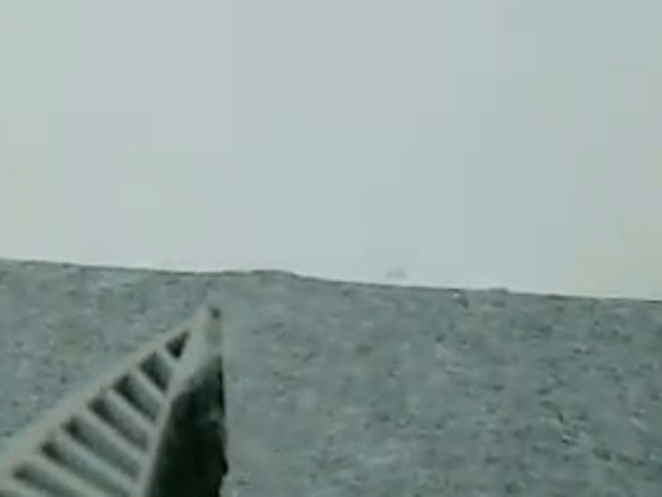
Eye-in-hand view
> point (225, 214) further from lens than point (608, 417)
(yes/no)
Yes
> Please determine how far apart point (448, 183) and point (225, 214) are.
My estimate is 10.0 cm.
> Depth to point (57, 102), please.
46.2 cm from the camera.
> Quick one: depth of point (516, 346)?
It's 43.1 cm away.
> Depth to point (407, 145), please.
Point (407, 145) sits about 45.5 cm away.
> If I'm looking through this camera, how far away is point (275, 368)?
About 41.5 cm from the camera.
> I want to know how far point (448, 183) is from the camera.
Looks like 46.2 cm.
